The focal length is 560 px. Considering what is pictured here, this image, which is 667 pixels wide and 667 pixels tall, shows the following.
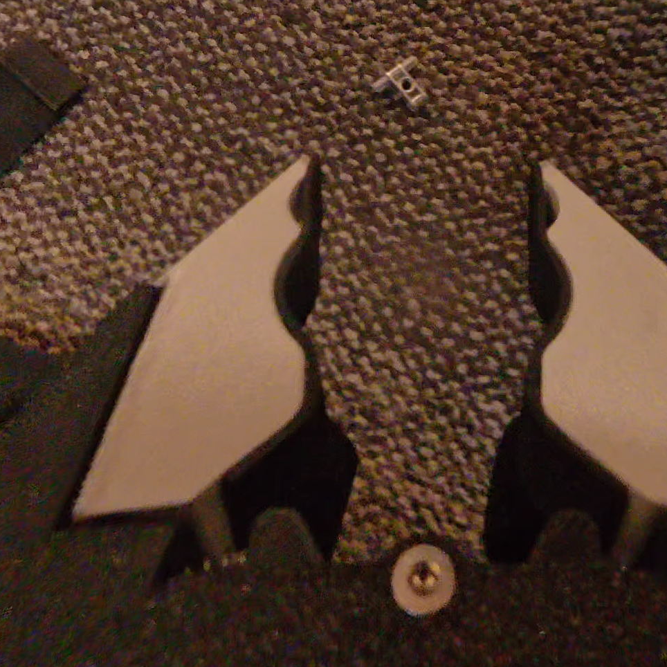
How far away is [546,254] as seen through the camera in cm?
9.9

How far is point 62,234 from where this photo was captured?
27.2 cm

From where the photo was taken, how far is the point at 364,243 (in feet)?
0.817

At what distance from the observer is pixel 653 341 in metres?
0.078

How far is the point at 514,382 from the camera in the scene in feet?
0.797

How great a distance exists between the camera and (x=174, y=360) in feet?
0.285

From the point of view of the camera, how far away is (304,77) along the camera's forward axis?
0.246 metres

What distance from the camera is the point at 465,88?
0.234 metres

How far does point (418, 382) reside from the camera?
0.250 m
